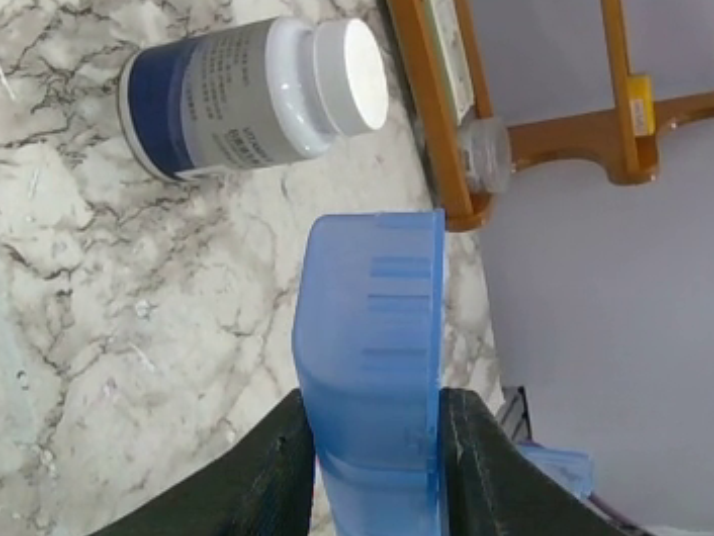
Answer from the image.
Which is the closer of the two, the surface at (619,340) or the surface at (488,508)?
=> the surface at (488,508)
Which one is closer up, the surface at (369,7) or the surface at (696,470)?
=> the surface at (369,7)
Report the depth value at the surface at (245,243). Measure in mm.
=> 362 mm
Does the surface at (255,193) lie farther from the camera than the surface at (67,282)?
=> yes
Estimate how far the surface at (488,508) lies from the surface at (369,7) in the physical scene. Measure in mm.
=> 512 mm
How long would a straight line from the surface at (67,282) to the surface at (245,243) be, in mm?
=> 113 mm
